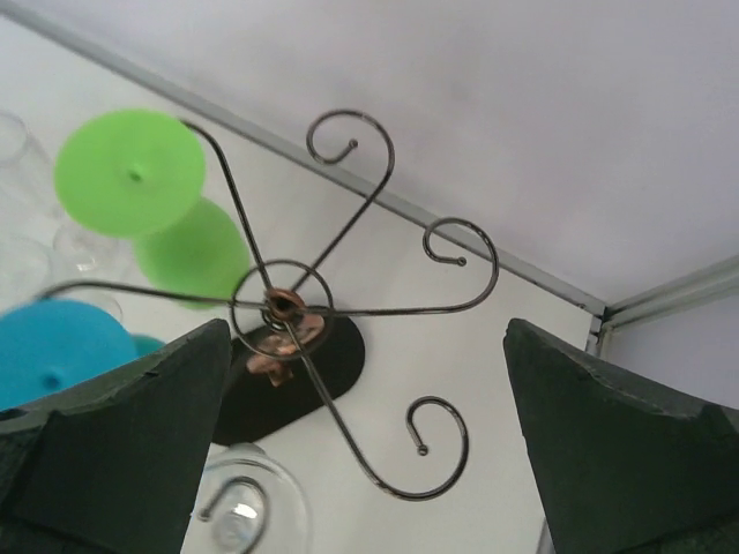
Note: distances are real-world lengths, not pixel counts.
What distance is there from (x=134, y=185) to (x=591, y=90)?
394 millimetres

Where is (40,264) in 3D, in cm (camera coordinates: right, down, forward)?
(-27.3, -1.0, 36.7)

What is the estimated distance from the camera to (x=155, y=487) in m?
0.096

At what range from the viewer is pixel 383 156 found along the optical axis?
0.619 m

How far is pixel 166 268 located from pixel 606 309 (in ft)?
2.101

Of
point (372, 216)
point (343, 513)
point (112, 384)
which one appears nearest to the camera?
point (112, 384)

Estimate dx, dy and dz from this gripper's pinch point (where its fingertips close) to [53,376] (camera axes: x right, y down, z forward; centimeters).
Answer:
(-14.4, 2.9, 5.4)

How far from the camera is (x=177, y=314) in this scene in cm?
54.7

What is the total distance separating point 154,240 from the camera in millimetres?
294

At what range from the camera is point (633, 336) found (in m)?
0.652

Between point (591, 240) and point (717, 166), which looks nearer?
point (717, 166)

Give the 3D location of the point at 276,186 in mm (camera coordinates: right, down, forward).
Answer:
(-137, -128, 638)

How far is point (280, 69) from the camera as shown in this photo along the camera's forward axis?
0.552 meters

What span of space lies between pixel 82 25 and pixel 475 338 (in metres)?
0.703

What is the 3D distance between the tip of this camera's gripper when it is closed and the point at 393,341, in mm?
453

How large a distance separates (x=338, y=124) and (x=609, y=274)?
0.431 metres

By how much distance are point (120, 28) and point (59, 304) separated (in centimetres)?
55.8

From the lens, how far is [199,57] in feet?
1.933

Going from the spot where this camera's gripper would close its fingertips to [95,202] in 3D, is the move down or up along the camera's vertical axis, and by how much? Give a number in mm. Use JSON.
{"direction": "up", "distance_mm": 55}

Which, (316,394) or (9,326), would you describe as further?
(316,394)

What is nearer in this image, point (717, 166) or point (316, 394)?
point (717, 166)

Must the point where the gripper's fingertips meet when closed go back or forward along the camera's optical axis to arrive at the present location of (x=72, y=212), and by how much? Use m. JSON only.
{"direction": "forward", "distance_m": 0.074}

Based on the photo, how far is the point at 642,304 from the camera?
642mm

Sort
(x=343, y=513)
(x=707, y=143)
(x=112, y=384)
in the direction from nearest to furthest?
(x=112, y=384) < (x=707, y=143) < (x=343, y=513)

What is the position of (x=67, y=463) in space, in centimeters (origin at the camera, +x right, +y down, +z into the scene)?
(-4.7, 2.9, 6.9)

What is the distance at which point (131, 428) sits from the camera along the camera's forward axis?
87 millimetres

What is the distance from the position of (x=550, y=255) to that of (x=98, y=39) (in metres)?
0.722
